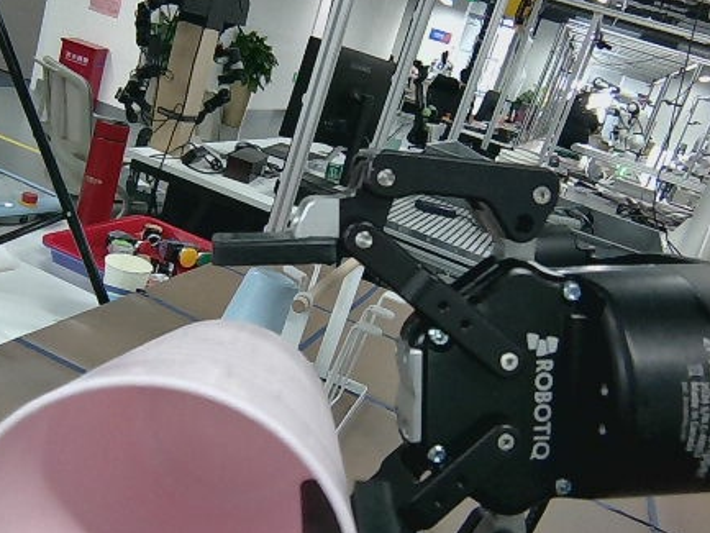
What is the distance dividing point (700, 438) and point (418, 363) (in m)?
0.082

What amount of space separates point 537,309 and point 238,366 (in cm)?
10.7

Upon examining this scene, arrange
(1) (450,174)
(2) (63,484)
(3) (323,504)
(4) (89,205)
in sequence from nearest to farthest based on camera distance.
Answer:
(3) (323,504), (2) (63,484), (1) (450,174), (4) (89,205)

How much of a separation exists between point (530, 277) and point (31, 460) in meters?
0.150

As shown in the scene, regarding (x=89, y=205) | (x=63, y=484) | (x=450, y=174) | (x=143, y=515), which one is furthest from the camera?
(x=89, y=205)

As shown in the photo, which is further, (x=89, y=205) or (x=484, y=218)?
(x=89, y=205)

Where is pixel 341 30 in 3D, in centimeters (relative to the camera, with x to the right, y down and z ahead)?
(-2.4, -42.4, 136.0)

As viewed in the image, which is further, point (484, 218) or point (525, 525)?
point (525, 525)

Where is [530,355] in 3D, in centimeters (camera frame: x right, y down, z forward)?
(5.4, 2.7, 23.9)

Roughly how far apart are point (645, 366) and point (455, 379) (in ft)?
0.176

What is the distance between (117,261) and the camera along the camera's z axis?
111.6 cm

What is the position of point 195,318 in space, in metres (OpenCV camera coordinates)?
(-0.218, 0.072, 1.032)

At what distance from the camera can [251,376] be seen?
16.5 cm

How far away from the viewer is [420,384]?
0.770 feet

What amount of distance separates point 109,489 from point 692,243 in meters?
3.062

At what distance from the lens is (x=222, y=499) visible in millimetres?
210

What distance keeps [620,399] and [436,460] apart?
57mm

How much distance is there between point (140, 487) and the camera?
0.661 ft

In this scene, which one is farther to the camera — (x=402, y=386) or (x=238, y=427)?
(x=402, y=386)

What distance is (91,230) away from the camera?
4.399 feet

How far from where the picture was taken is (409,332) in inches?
9.44

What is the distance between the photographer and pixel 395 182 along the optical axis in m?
0.224

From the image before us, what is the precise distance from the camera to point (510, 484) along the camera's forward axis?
241 mm
